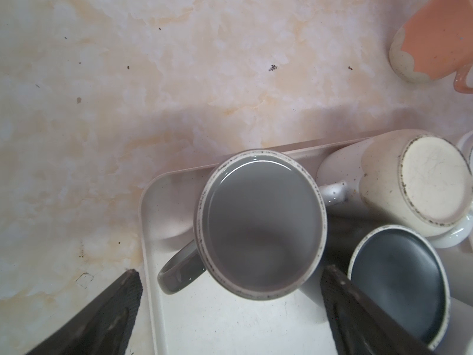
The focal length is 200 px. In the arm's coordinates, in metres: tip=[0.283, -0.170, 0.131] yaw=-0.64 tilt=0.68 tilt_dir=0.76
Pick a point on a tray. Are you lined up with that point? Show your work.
Tray: pixel (204, 321)
Where the gripper would land if lowered vertically: (226, 278)
Offset right in the image ≈ -0.008 m
Offset up in the image ≈ -0.067 m
Image right, in the arm's axes = (cos(yaw), sin(yaw)) = (cos(-0.64), sin(-0.64)) = (0.802, -0.597)
Image up, in the arm's axes = (-sin(yaw), cos(yaw)) = (0.597, 0.802)
Move = offset right × image right + offset up × image up = -0.008 × (0.802, -0.597) + (-0.067) × (0.597, 0.802) = (-0.046, -0.049) m
Goal = tip + move = (0.283, -0.170) + (-0.046, -0.049) = (0.237, -0.219) m
Length of the move = √((-0.046)² + (-0.049)²) = 0.067 m
Lined up (within 0.02 m)? 0.067 ≥ 0.02, so no
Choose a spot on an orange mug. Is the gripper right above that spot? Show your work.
Orange mug: pixel (456, 31)
Where the gripper would land if lowered vertically: (226, 278)
Offset right in the image ≈ 0.257 m
Offset up in the image ≈ 0.209 m
Image right, in the arm's axes = (cos(yaw), sin(yaw)) = (cos(-0.64), sin(-0.64)) = (0.802, -0.597)
Image up, in the arm's axes = (-sin(yaw), cos(yaw)) = (0.597, 0.802)
Move = offset right × image right + offset up × image up = 0.257 × (0.802, -0.597) + 0.209 × (0.597, 0.802) = (0.331, 0.014) m
Goal = tip + move = (0.283, -0.170) + (0.331, 0.014) = (0.614, -0.156) m
Length of the move = √(0.331² + 0.014²) = 0.331 m
Lined up (within 0.02 m)? 0.331 ≥ 0.02, so no
